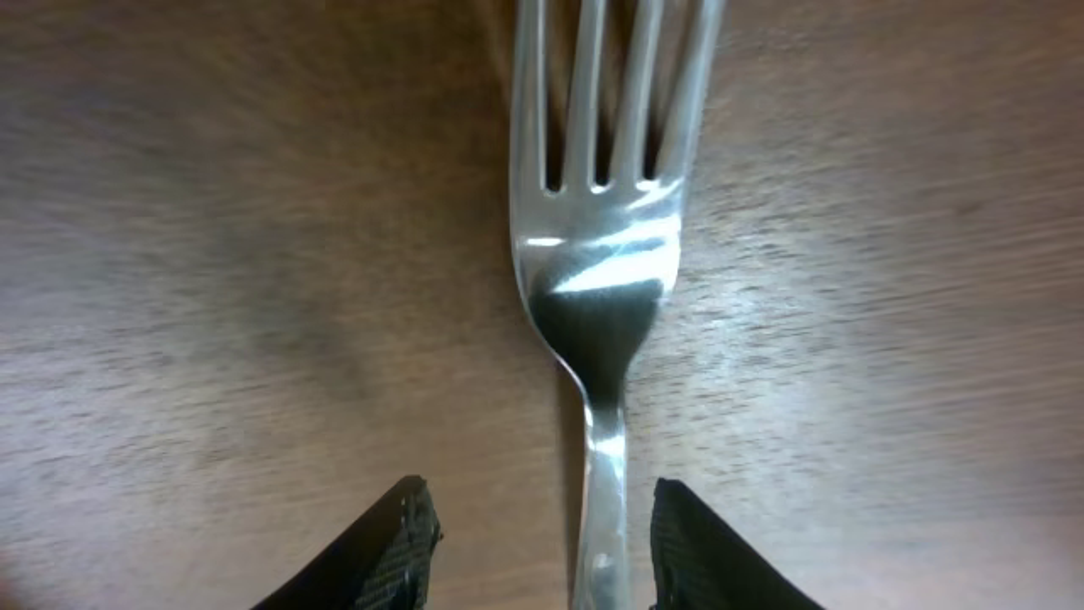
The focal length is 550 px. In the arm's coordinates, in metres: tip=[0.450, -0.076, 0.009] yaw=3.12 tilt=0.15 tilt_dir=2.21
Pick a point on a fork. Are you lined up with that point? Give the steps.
Fork: pixel (597, 231)
Going straight down, the gripper lands at: (527, 422)
Gap right in the picture ≈ 0.011 m
Gap up in the picture ≈ 0.044 m
Picture right, in the arm's axes = (cos(yaw), sin(yaw)) = (cos(3.12), sin(3.12)) = (-1.000, 0.022)
Picture up, in the arm's axes = (-sin(yaw), cos(yaw)) = (-0.022, -1.000)
Move = gap right × picture right + gap up × picture up = 0.011 × (-1.000, 0.022) + 0.044 × (-0.022, -1.000) = (-0.012, -0.044) m
Goal = tip + move = (0.450, -0.076) + (-0.012, -0.044) = (0.438, -0.120) m
Distance to move = √((-0.012)² + (-0.044)²) = 0.046 m
Lined up (within 0.02 m)? 0.046 ≥ 0.02, so no
